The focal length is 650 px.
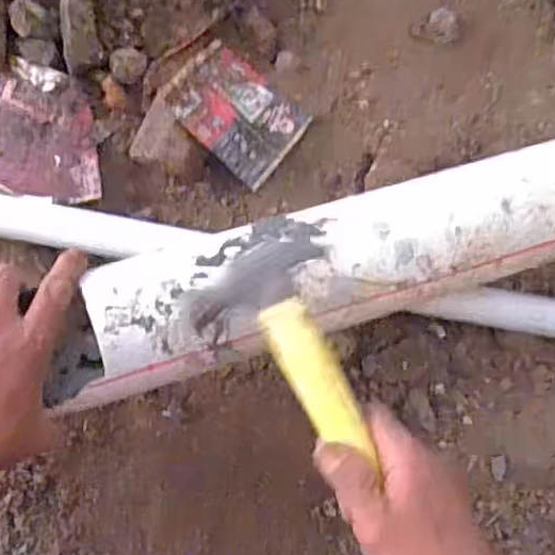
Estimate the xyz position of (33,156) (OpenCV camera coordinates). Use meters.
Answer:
(-0.199, -0.095, 0.541)

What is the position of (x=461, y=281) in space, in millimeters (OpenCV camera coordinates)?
(131, 6, 475)

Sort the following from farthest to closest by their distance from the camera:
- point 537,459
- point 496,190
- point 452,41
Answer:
point 452,41 > point 537,459 > point 496,190

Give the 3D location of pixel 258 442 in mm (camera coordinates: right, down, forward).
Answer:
(-16, 140, 530)

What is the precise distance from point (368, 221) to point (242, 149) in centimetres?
15.7

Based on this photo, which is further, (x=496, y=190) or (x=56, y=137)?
(x=56, y=137)

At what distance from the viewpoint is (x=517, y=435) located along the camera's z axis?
1.800 feet

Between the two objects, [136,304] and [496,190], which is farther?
[496,190]

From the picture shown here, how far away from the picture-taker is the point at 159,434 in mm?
519

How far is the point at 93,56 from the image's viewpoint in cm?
55.6

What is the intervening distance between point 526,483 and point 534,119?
0.345m

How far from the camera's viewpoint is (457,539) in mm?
349

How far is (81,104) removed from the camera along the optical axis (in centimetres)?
55.3

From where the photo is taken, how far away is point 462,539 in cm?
35.0

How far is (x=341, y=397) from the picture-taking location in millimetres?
371

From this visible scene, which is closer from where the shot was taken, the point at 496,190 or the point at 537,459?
the point at 496,190

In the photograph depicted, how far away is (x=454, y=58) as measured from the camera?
65.0 cm

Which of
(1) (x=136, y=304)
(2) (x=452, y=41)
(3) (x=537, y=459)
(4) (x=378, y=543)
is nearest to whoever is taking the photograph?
(4) (x=378, y=543)

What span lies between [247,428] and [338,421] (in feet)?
0.586

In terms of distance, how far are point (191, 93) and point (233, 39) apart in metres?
0.075

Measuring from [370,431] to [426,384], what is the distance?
0.191 m

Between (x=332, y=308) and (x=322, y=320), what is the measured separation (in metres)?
0.011

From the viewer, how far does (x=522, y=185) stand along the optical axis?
1.561 feet
